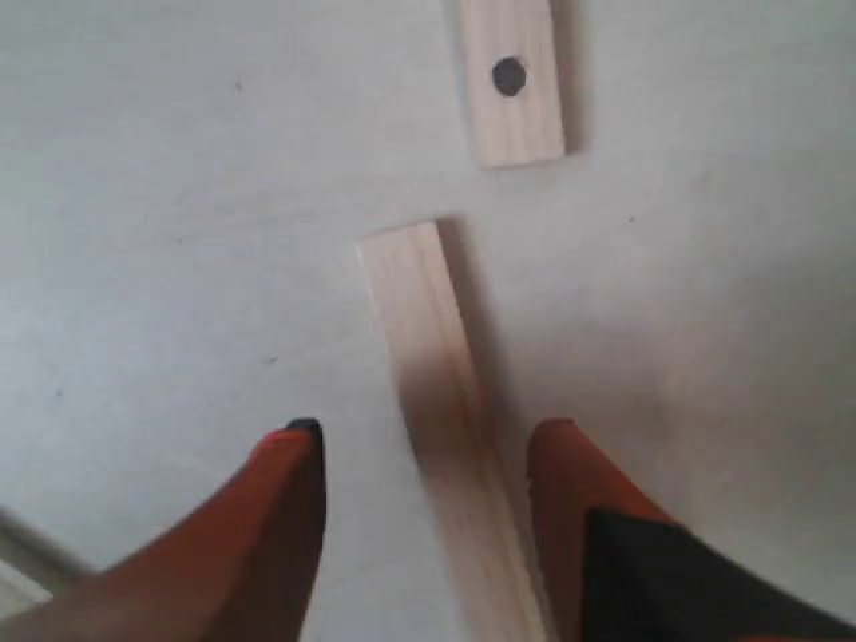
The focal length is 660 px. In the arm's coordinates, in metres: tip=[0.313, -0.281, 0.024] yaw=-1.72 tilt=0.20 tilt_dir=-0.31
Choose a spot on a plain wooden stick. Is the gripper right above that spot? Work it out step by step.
Plain wooden stick: pixel (435, 401)
Where the gripper would land: (430, 424)
Offset right in the picture ≈ 0.001 m
Offset up in the picture ≈ 0.004 m
Picture right, in the arm's axes = (cos(yaw), sin(yaw)) = (cos(-1.72), sin(-1.72)) = (-0.149, -0.989)
Picture up, in the arm's axes = (-sin(yaw), cos(yaw)) = (0.989, -0.149)
Move = offset right * picture right + offset up * picture up = 0.001 * (-0.149, -0.989) + 0.004 * (0.989, -0.149) = (0.004, -0.002) m
Target = tip + move = (0.313, -0.281) + (0.004, -0.002) = (0.317, -0.283) m
Length of the move = sqrt(0.004^2 + (-0.002)^2) = 0.004 m
Lined up (within 0.02 m)? 0.004 < 0.02, so yes
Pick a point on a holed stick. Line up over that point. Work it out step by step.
Holed stick: pixel (511, 80)
Where the gripper would land: (430, 424)
Offset right in the picture ≈ 0.016 m
Offset up in the picture ≈ 0.070 m
Picture right, in the arm's axes = (cos(yaw), sin(yaw)) = (cos(-1.72), sin(-1.72)) = (-0.149, -0.989)
Picture up, in the arm's axes = (-sin(yaw), cos(yaw)) = (0.989, -0.149)
Move = offset right * picture right + offset up * picture up = 0.016 * (-0.149, -0.989) + 0.070 * (0.989, -0.149) = (0.067, -0.026) m
Target = tip + move = (0.313, -0.281) + (0.067, -0.026) = (0.380, -0.307) m
Length of the move = sqrt(0.067^2 + (-0.026)^2) = 0.072 m
Lined up before the move (within 0.02 m)? 0.072 >= 0.02, so no
